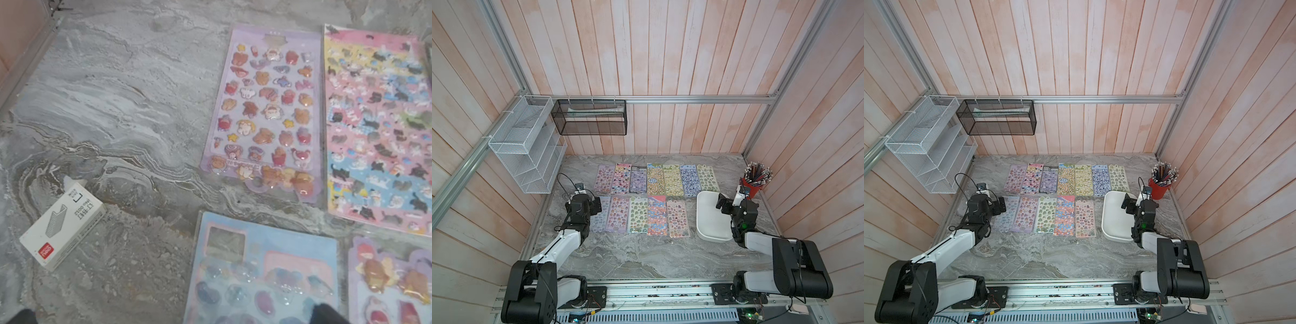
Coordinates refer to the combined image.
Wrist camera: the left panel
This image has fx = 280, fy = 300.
the small white staple box at pixel (62,228) camera range:
7.9 in
remaining stroke from fingertips to the pale blue sheet at pixel (257,295):
2.4 in
lateral gap from the gripper to the pale blue sheet at pixel (257,295):
2.1 in right
